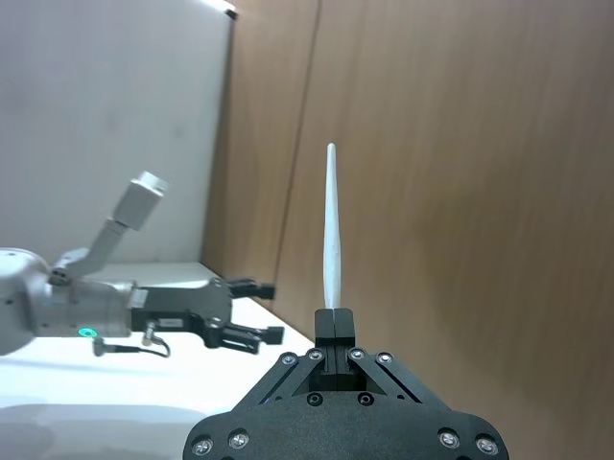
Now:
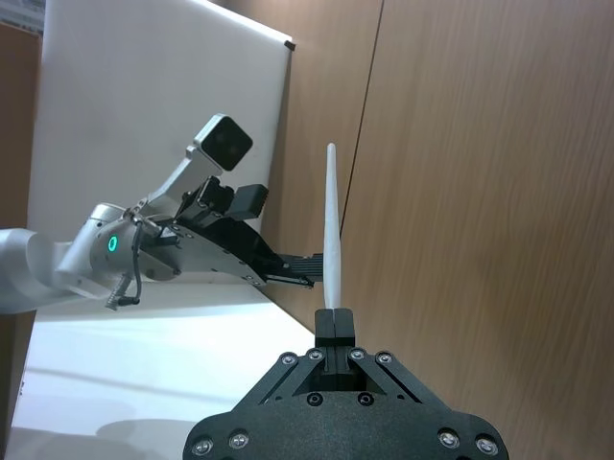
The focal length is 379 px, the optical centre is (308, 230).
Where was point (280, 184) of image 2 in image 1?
[226, 155]
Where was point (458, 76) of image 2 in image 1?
[396, 47]
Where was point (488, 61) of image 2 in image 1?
[424, 33]
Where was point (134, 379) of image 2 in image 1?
[76, 357]
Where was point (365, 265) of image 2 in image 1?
[311, 236]
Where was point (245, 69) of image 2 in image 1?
[184, 37]
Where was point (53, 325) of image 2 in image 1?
out of view
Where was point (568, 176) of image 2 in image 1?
[494, 143]
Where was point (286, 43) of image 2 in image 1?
[227, 12]
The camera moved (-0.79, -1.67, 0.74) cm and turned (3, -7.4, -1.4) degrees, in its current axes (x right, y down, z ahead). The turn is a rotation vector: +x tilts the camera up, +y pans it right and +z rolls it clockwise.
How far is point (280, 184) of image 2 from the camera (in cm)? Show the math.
In image 1: (226, 155)
Lens distortion: small
Without the rotation = (226, 155) rotated by (-3, 7.4, 1.4) degrees = (278, 175)
Disparity in y = 175 - 184 = -9 px, too small to triangulate
Depth by eye ≈ 100.0 cm
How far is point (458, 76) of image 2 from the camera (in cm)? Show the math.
In image 1: (396, 47)
Lens distortion: small
Without the rotation = (396, 47) rotated by (-3, 7.4, 1.4) degrees = (451, 67)
Disparity in y = 67 - 76 = -9 px, too small to triangulate
Depth by eye ≈ 55.4 cm
